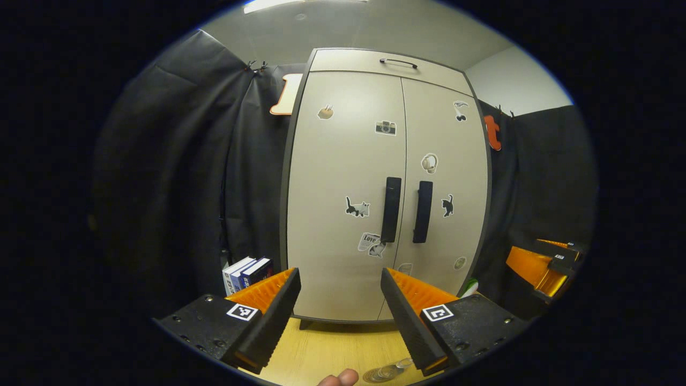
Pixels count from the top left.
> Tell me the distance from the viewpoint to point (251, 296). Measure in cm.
8.4 cm, roughly.
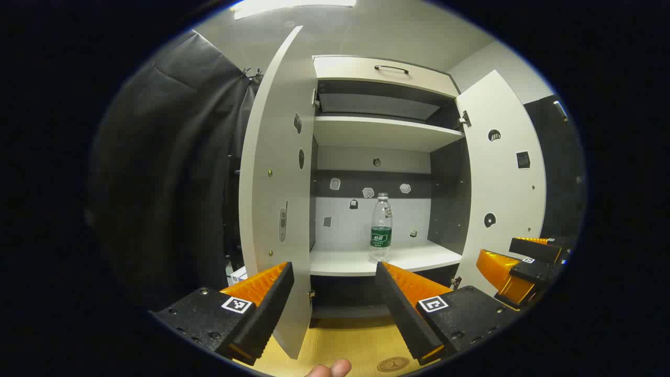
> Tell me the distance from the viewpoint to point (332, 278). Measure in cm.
60.9 cm, roughly.
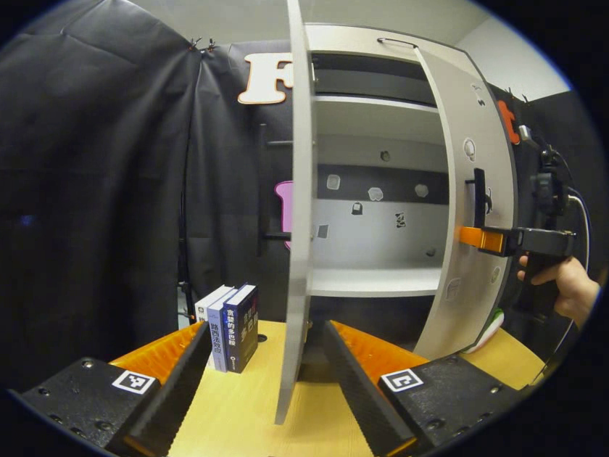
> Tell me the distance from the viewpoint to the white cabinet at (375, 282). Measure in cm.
48.2 cm, roughly.
